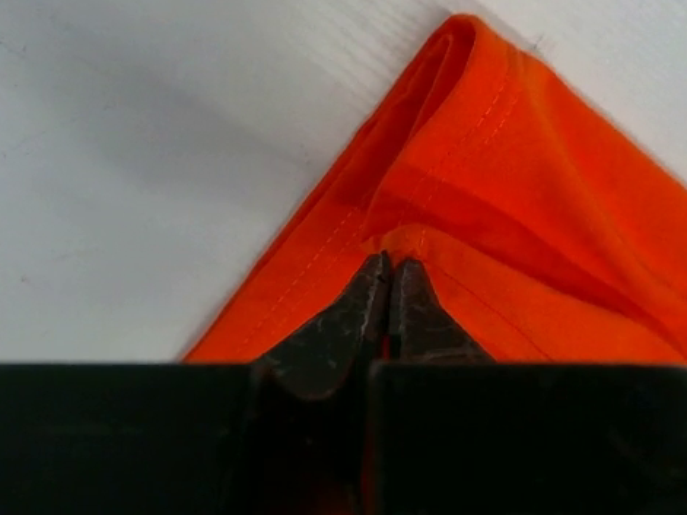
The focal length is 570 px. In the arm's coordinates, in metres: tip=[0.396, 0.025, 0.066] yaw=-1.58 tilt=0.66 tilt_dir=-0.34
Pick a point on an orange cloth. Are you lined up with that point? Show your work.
Orange cloth: at (573, 187)
Going straight down, the gripper lands at: (369, 224)
Gap right in the picture: about 0.070 m
Gap up in the picture: about 0.011 m
Picture right, in the arm's axes = (cos(yaw), sin(yaw)) = (cos(-1.58), sin(-1.58)) = (-0.009, -1.000)
Picture up, in the arm's axes = (-sin(yaw), cos(yaw)) = (1.000, -0.009)
Move = gap right * picture right + gap up * picture up = 0.070 * (-0.009, -1.000) + 0.011 * (1.000, -0.009) = (0.010, -0.070) m
Target = tip + move = (0.396, 0.025) + (0.010, -0.070) = (0.406, -0.045) m
Length of the move = sqrt(0.010^2 + (-0.070)^2) = 0.071 m
Lined up (within 0.02 m)? 0.071 >= 0.02, so no
